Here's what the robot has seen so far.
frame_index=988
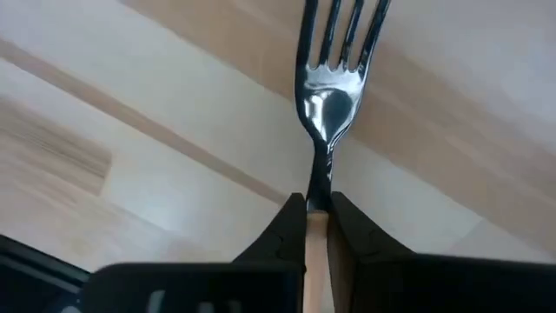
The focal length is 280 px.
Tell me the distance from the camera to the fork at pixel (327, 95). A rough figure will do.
Approx. 100 millimeters.
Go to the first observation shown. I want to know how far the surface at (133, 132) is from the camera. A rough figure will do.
Approx. 132 millimeters.
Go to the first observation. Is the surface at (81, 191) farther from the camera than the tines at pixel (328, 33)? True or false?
True.
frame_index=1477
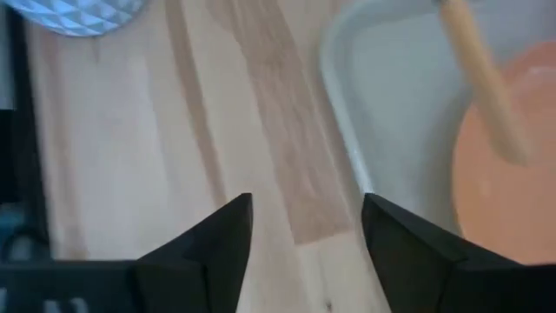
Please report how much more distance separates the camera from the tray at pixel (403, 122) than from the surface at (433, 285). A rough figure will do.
Approx. 164 millimeters.
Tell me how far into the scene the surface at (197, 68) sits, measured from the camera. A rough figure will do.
Approx. 244 millimeters.
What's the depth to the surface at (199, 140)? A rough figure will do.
Approx. 232 millimeters.
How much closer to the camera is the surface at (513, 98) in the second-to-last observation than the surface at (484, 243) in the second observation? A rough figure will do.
82 millimeters.
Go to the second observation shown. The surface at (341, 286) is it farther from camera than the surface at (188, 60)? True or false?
False.
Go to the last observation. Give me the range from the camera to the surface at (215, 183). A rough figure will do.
Approx. 225 millimeters.
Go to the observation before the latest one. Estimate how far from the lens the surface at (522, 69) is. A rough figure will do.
Approx. 104 millimeters.
